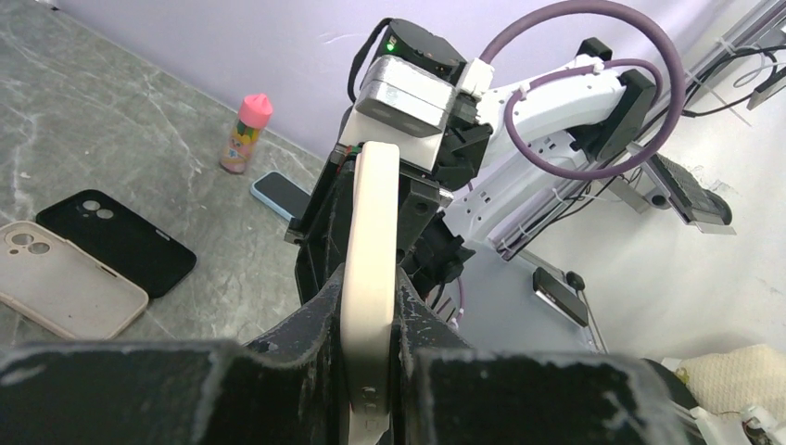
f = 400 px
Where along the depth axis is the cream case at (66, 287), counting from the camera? I'd estimate 38.6 centimetres.
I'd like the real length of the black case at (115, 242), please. Somewhere around 15.7 centimetres.
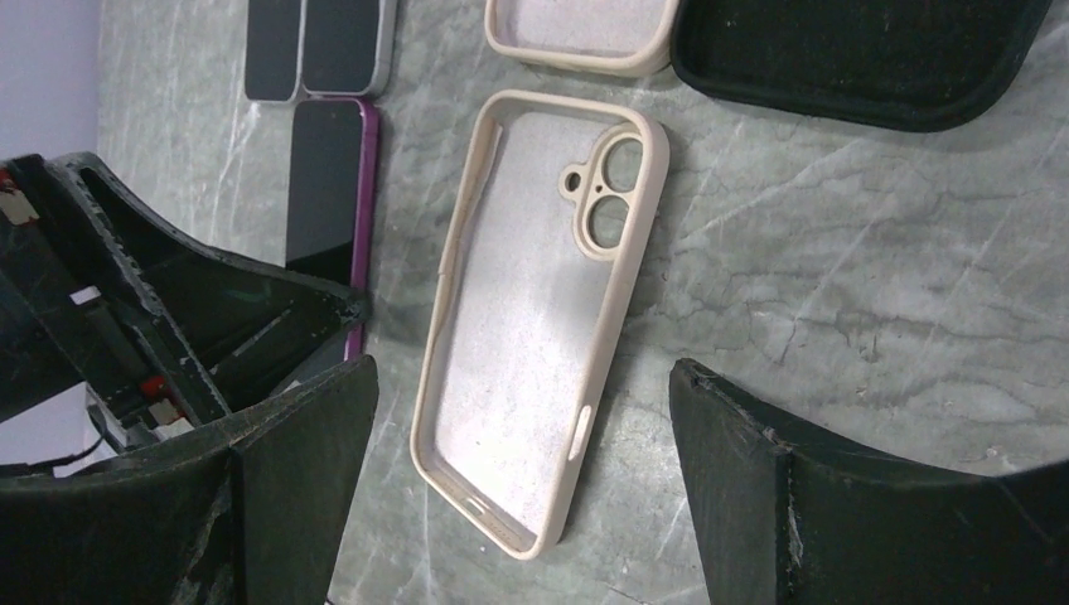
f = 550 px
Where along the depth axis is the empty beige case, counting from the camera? I'd estimate 18.9 centimetres.
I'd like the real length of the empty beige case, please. Somewhere around 15.3 centimetres.
